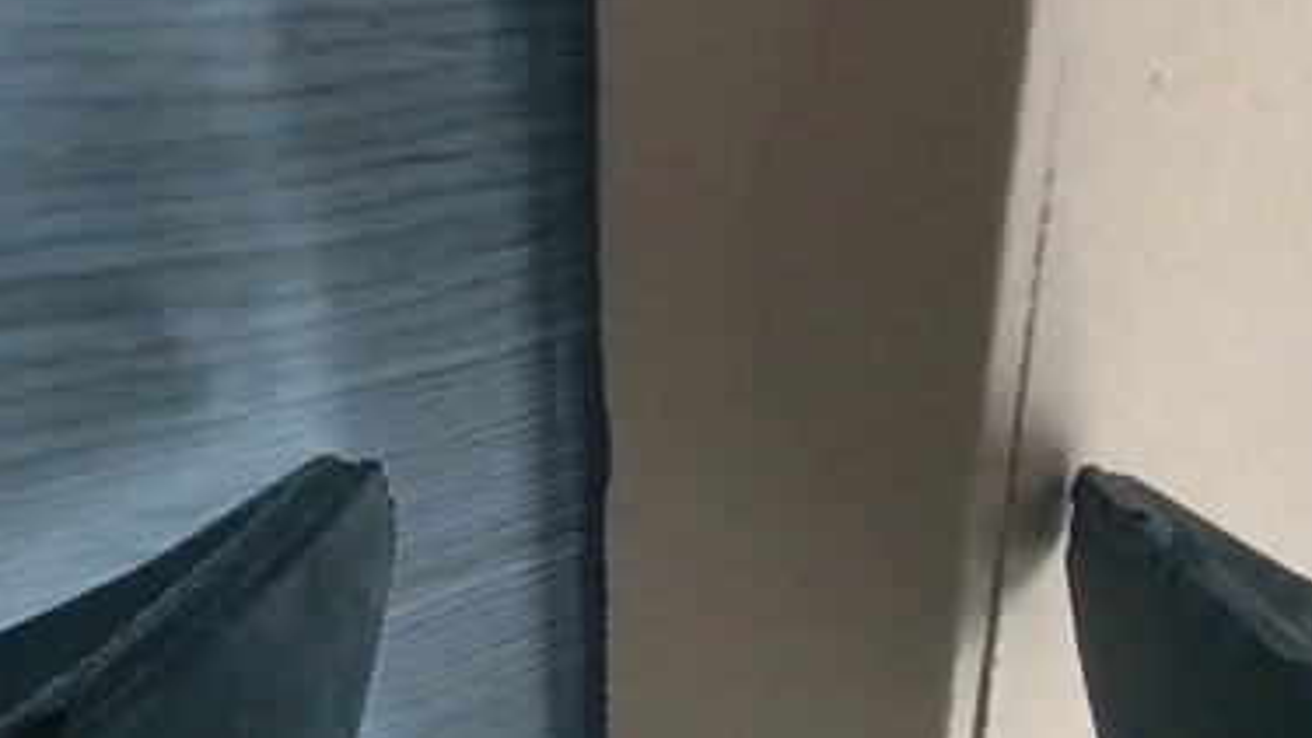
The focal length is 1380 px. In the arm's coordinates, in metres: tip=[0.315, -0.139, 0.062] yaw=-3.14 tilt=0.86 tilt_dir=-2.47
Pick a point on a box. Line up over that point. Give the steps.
Box: at (1152, 117)
Where the gripper would land: (471, 347)
Gap right in the image ≈ 0.038 m
Gap up in the image ≈ 0.039 m
Image right, in the arm's axes = (cos(yaw), sin(yaw)) = (cos(-3.14), sin(-3.14)) = (-1.000, -0.002)
Image up, in the arm's axes = (-sin(yaw), cos(yaw)) = (0.002, -1.000)
Move = gap right · image right + gap up · image up = 0.038 · (-1.000, -0.002) + 0.039 · (0.002, -1.000) = (-0.038, -0.039) m
New position = tip + move = (0.315, -0.139) + (-0.038, -0.039) = (0.277, -0.178) m
Distance to move = √((-0.038)² + (-0.039)²) = 0.054 m
Lined up before moving (within 0.02 m)? 0.054 ≥ 0.02, so no
